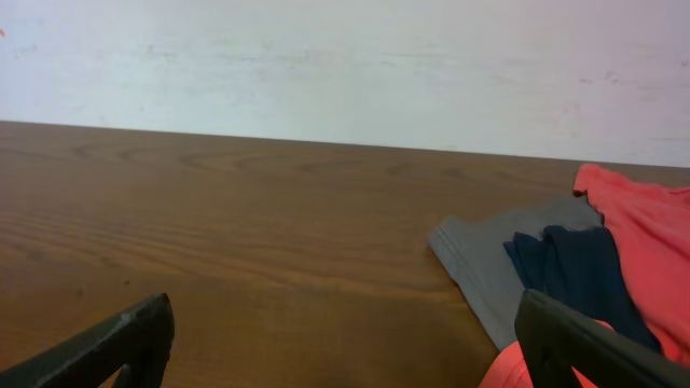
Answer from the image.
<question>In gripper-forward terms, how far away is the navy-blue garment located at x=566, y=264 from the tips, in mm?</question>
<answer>211 mm</answer>
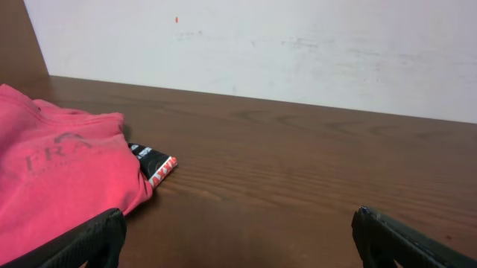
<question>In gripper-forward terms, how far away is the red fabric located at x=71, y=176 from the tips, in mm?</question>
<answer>132 mm</answer>
